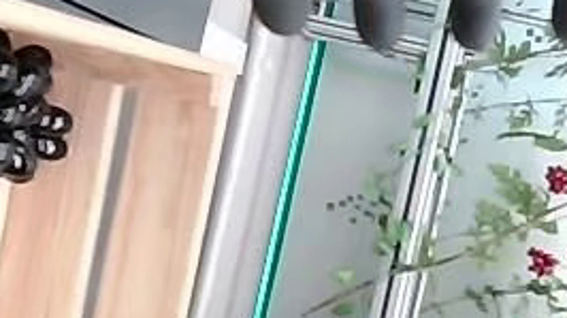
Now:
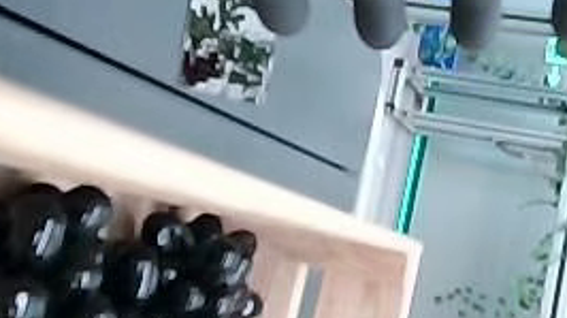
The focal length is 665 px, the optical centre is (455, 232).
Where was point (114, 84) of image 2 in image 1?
out of view
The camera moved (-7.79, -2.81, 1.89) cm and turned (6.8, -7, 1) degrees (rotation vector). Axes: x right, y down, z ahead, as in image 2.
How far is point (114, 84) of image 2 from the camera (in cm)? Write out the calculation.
In image 1: out of view, so can't triangulate
Depth ≈ 31.4 cm
